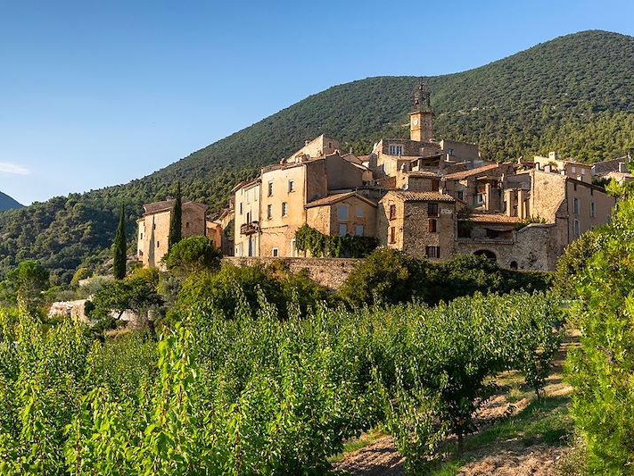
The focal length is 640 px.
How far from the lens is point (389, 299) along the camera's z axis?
3822 cm

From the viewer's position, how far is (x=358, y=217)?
45555 millimetres

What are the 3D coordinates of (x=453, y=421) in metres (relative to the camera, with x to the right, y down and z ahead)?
(3.35, 4.51, 15.72)

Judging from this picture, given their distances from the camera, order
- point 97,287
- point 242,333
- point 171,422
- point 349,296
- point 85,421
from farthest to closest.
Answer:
point 97,287, point 349,296, point 242,333, point 85,421, point 171,422

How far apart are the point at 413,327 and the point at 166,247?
43006mm

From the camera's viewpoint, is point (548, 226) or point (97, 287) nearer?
point (548, 226)

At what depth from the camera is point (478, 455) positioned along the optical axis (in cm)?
1483

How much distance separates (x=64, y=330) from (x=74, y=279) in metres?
61.3

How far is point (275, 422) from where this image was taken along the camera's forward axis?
33.1 ft

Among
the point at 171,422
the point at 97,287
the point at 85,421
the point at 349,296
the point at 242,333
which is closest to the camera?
the point at 171,422

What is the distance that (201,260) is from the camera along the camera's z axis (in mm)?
46439

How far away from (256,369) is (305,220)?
32.1 meters

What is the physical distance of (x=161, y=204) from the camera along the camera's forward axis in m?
63.8

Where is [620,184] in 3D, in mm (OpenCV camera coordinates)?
(3842, -678, 8085)

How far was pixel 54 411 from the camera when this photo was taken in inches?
409

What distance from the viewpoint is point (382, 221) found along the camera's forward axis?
45.7m

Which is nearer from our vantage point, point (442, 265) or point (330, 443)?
point (330, 443)

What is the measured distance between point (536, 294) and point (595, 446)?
25298 millimetres

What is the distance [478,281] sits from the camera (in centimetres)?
3989

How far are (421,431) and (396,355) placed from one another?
419 centimetres

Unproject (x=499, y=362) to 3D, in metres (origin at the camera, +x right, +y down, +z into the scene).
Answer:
(5.18, 3.51, 18.13)

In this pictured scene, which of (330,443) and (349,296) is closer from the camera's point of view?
(330,443)

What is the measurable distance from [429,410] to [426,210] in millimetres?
30639
